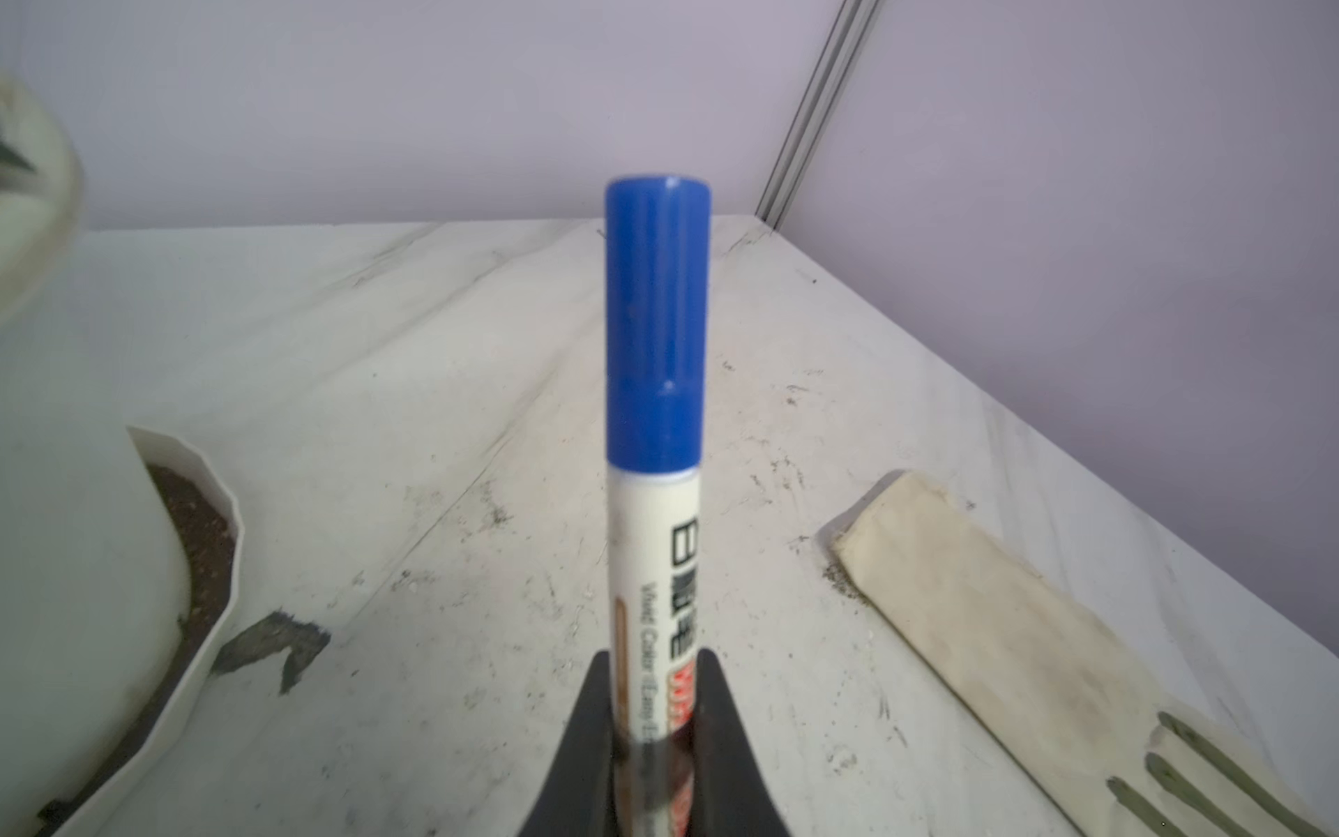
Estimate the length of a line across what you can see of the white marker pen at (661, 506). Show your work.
Actual size: about 1.2 cm
Edge pixels: (609, 506), (699, 506)
Size in the image = 699 - 609 = 90 px
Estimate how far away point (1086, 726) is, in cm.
23.3
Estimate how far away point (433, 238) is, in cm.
36.6
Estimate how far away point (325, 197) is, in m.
0.34
